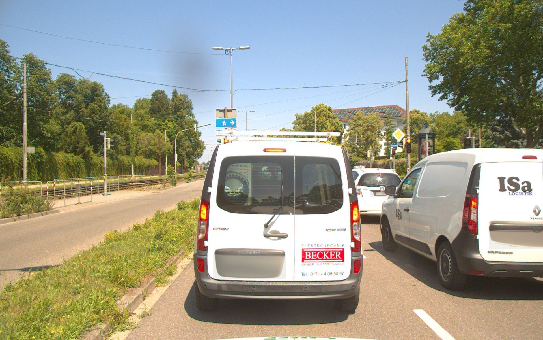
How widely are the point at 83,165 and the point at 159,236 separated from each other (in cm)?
5183

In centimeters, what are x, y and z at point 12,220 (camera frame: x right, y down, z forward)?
(-792, 154, 1374)

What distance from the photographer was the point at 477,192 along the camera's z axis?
542cm

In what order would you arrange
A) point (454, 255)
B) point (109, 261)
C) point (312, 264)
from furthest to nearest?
1. point (109, 261)
2. point (454, 255)
3. point (312, 264)

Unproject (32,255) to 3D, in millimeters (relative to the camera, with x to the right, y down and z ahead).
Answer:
(-4459, 1534, 8358)

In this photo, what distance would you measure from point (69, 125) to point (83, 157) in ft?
34.7

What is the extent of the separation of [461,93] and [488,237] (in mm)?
42814

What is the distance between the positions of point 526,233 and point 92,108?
65493mm

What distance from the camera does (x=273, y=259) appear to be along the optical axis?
4.41 metres

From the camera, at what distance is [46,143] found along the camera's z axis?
51035mm

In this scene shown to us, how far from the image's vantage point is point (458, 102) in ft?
148

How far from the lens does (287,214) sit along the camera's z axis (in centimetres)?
438

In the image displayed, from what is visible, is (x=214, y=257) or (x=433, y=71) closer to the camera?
(x=214, y=257)

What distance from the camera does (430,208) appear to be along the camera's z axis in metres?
6.72

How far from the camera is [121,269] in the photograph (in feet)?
17.3

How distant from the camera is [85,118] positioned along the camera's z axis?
211 ft

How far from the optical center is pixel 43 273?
19.1ft

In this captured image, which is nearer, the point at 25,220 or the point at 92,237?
the point at 92,237

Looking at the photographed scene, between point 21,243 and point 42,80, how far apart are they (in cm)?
3891

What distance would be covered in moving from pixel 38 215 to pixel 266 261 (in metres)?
13.5

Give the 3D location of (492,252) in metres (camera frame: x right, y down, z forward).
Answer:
(2.56, 0.95, 5.41)

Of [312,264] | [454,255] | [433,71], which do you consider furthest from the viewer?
[433,71]

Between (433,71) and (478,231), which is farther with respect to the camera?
(433,71)
